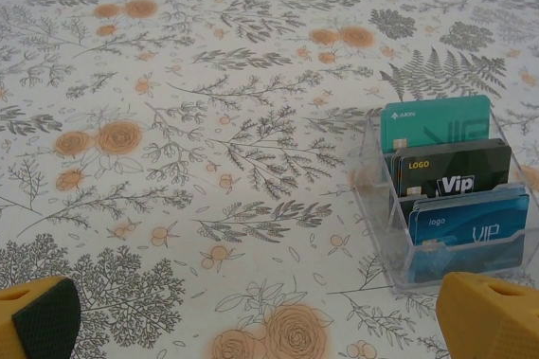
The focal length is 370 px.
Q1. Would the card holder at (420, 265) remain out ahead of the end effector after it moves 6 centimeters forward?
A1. Yes

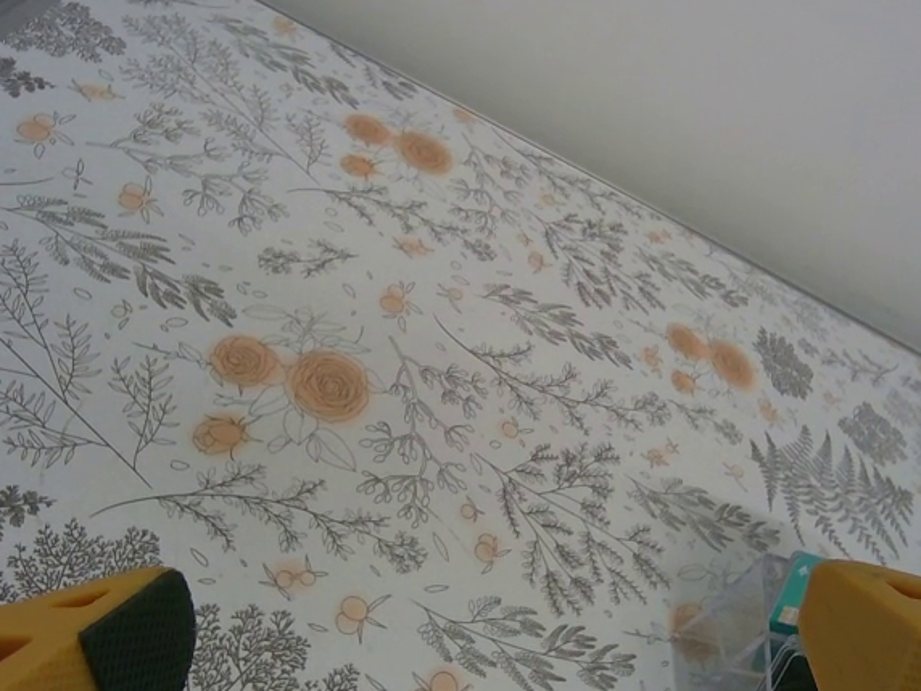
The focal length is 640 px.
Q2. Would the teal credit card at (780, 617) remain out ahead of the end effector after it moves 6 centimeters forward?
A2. Yes

